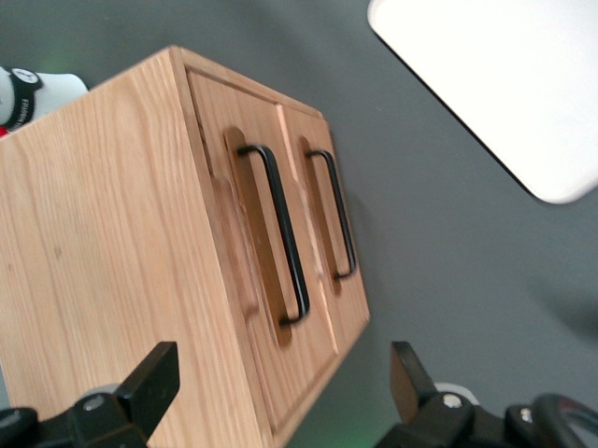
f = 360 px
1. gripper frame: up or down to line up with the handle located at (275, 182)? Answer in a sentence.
In the tool frame, the vertical direction toward the handle located at (275, 182) is up.
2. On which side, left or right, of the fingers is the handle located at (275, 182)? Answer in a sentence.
The handle located at (275, 182) is positioned to the gripper's left.
